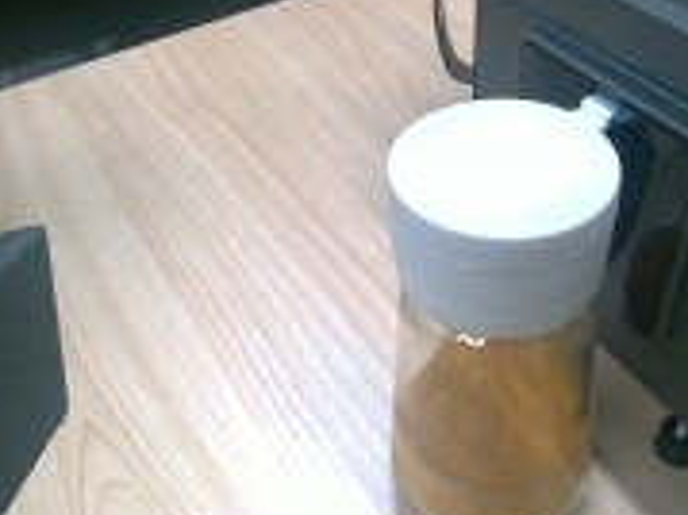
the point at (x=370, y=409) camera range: 38 cm
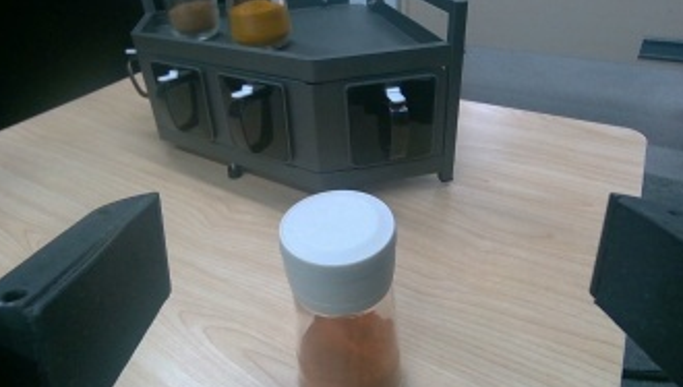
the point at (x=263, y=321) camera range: 38 cm
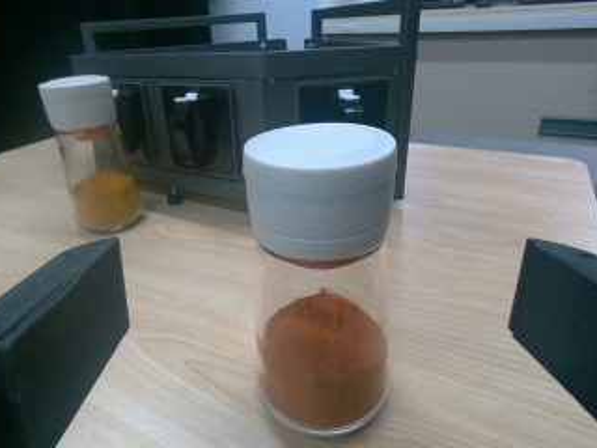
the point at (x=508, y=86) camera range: 153 cm
